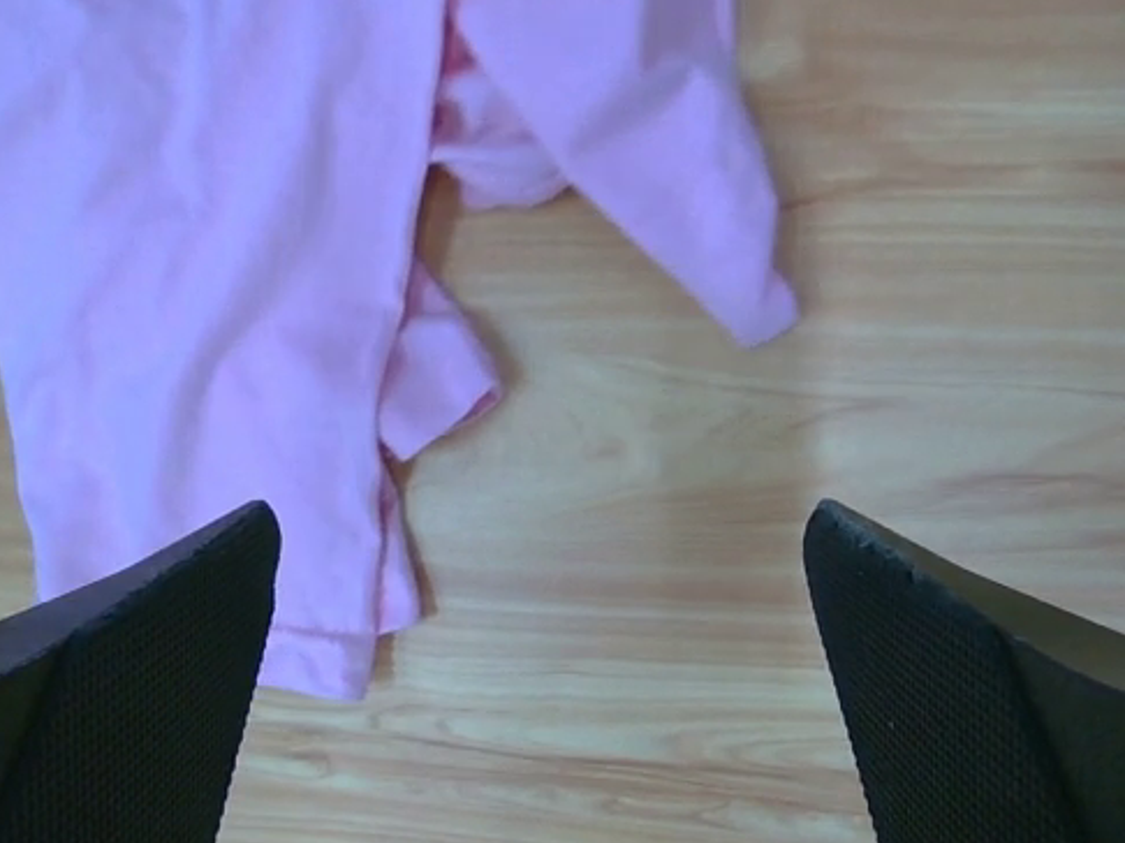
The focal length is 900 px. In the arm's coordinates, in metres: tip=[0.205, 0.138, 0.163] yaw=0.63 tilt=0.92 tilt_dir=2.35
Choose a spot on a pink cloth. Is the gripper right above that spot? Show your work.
Pink cloth: pixel (197, 82)
Going straight down, the gripper lands at: (634, 495)
Gap right in the image ≈ -0.126 m
Gap up in the image ≈ 0.126 m
Image right, in the arm's axes = (cos(yaw), sin(yaw)) = (cos(0.63), sin(0.63)) = (0.808, 0.589)
Image up, in the arm's axes = (-sin(yaw), cos(yaw)) = (-0.589, 0.808)
Move = gap right · image right + gap up · image up = -0.126 · (0.808, 0.589) + 0.126 · (-0.589, 0.808) = (-0.176, 0.028) m
Target = tip + move = (0.205, 0.138) + (-0.176, 0.028) = (0.029, 0.166) m
Distance to move = √((-0.176)² + 0.028²) = 0.178 m
Lined up (within 0.02 m)? 0.178 ≥ 0.02, so no
